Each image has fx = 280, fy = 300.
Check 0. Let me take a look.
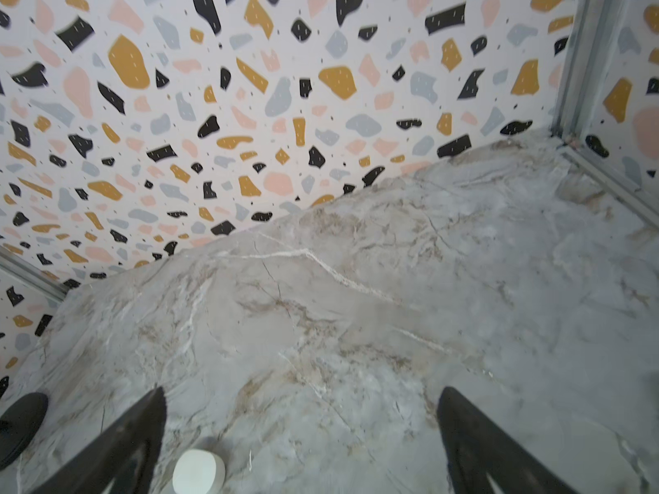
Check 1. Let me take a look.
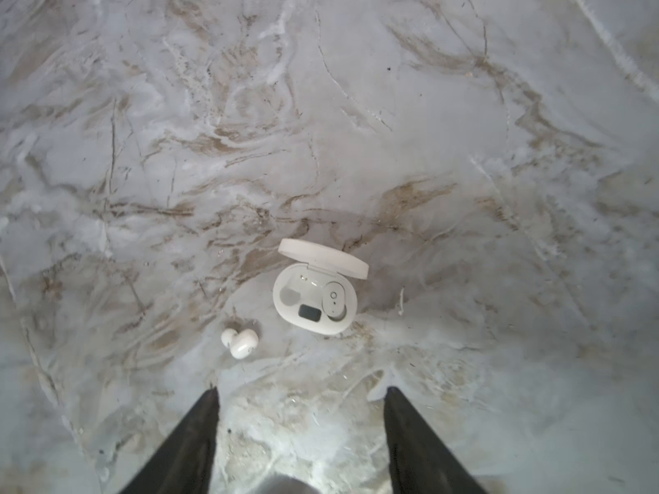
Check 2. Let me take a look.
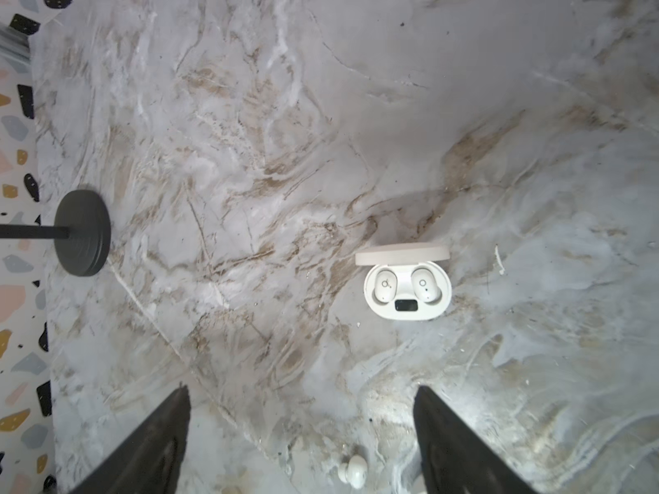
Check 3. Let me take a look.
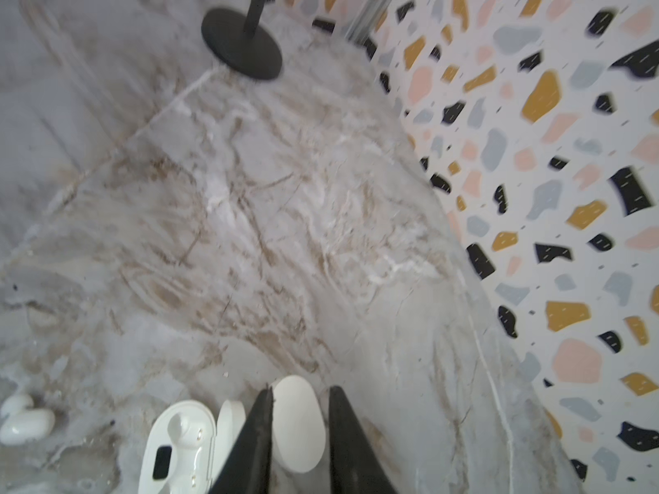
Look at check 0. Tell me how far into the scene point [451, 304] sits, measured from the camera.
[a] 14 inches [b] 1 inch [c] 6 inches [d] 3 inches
a
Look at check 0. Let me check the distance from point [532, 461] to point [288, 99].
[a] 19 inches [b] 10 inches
a
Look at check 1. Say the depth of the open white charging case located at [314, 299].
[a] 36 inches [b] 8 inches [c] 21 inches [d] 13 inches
b
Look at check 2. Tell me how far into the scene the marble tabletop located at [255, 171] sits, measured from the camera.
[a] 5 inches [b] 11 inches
b
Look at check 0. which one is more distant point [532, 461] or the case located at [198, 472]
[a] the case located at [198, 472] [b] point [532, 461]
a
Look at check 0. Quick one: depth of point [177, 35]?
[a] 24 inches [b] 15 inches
b
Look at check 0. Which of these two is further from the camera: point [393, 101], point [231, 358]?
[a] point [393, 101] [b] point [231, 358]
a
